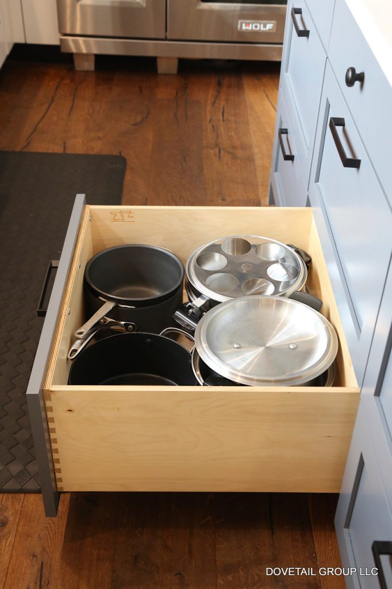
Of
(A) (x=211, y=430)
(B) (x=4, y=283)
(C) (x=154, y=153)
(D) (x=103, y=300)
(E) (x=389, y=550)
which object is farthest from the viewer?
(C) (x=154, y=153)

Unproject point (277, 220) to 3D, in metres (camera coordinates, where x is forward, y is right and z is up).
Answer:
(1.36, 0.17, 0.15)

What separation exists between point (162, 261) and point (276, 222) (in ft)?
0.81

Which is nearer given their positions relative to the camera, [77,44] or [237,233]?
[237,233]

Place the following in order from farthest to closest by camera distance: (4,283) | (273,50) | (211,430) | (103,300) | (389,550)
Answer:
(273,50)
(4,283)
(103,300)
(211,430)
(389,550)

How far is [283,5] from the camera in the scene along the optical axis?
9.10ft

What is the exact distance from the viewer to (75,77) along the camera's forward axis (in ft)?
9.63

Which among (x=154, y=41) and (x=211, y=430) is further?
(x=154, y=41)

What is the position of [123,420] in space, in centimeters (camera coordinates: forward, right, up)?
(99, -11, -19)

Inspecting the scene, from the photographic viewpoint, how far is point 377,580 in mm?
903

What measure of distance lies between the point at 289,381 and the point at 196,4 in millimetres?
2180

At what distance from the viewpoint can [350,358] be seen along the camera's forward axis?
1.03 meters

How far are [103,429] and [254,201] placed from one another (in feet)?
4.32

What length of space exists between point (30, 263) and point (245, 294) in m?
0.82

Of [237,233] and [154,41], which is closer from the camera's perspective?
[237,233]

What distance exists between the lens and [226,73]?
9.96ft

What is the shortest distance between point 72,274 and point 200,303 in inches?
9.3

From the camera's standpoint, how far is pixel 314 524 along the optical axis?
1.19 m

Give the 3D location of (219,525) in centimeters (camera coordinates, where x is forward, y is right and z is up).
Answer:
(119, 4, -41)

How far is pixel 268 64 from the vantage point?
3117 mm

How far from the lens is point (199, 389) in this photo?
3.12 ft

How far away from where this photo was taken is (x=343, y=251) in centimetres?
109

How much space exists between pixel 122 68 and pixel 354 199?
2272 millimetres
